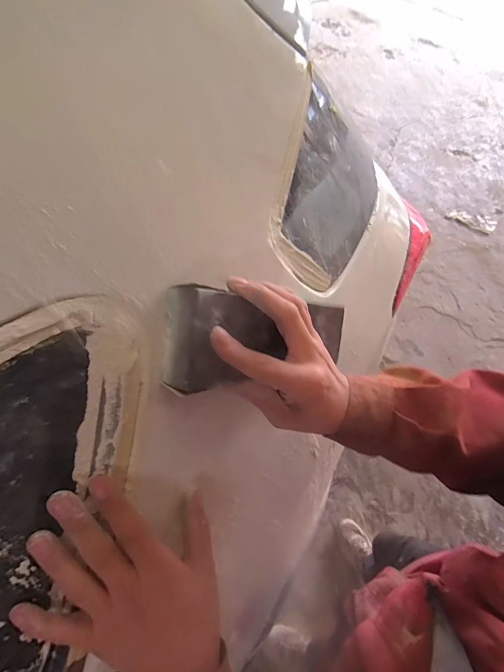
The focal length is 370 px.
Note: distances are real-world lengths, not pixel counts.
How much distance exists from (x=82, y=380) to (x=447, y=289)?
2.25 meters

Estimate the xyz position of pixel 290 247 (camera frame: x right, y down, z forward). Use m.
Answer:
(0.040, -0.092, 0.386)

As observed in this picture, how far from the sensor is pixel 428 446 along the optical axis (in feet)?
1.06

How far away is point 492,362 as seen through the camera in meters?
1.93

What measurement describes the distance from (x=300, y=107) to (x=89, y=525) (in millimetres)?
398

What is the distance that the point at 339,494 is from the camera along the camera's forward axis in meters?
1.47

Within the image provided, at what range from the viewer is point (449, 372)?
183.8 centimetres

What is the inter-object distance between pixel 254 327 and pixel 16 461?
178 mm

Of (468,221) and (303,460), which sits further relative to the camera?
(468,221)

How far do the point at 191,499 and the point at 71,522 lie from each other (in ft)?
0.32

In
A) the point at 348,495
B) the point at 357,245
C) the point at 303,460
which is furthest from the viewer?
the point at 348,495

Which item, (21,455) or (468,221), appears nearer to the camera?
(21,455)

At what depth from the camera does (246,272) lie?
32.0 cm

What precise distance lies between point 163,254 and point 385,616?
406 millimetres

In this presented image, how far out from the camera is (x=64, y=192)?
20.2 centimetres

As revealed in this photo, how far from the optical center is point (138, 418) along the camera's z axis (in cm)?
26.1

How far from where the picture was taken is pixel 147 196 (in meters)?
0.24

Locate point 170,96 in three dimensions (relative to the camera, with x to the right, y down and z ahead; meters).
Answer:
(-0.055, -0.163, 0.251)

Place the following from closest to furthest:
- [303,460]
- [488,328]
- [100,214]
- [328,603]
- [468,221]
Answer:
[100,214] < [303,460] < [328,603] < [488,328] < [468,221]

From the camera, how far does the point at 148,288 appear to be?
0.25 metres

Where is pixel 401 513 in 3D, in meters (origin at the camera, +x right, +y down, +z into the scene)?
(0.573, 0.684, 1.419)

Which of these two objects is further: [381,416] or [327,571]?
[327,571]

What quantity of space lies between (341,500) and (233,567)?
121.5 cm
